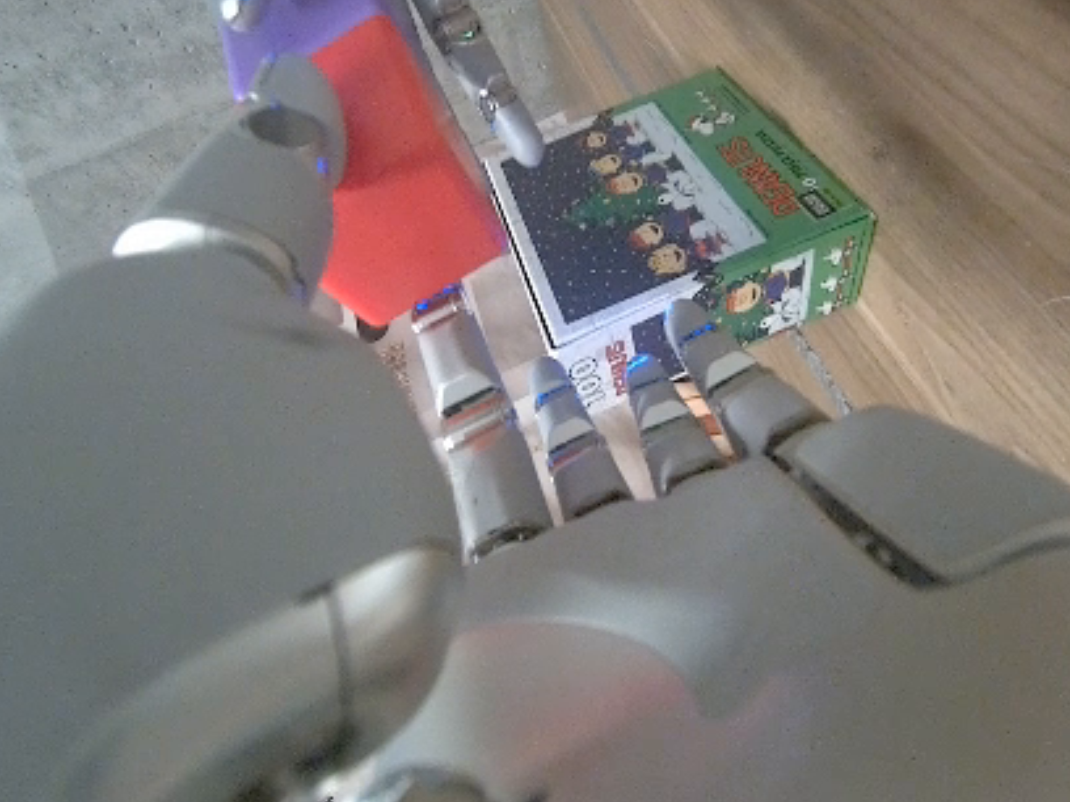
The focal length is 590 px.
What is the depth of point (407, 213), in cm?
12.6
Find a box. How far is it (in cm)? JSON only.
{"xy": [680, 203], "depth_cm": 28.5}
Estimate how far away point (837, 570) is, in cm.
6.0
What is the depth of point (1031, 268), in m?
0.19
